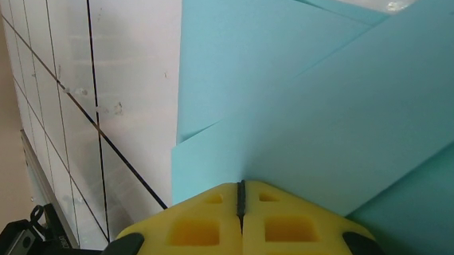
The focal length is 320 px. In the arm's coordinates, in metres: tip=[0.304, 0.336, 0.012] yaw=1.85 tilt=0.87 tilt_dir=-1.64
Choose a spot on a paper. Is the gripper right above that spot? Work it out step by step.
Paper: pixel (335, 134)
Going straight down, the gripper lands at: (252, 194)
Error right in the picture ~ 0.028 m
Error up in the picture ~ 0.028 m
Picture right, in the arm's axes = (cos(yaw), sin(yaw)) = (cos(1.85), sin(1.85)) = (-0.276, 0.961)
Picture up, in the arm's axes = (-sin(yaw), cos(yaw)) = (-0.961, -0.276)
Move = error right * picture right + error up * picture up = 0.028 * (-0.276, 0.961) + 0.028 * (-0.961, -0.276) = (-0.035, 0.019) m
New position = tip + move = (0.304, 0.336) + (-0.035, 0.019) = (0.269, 0.355) m
Distance to move = sqrt((-0.035)**2 + 0.019**2) = 0.040 m
Lined up (within 0.02 m)? 0.040 >= 0.02, so no
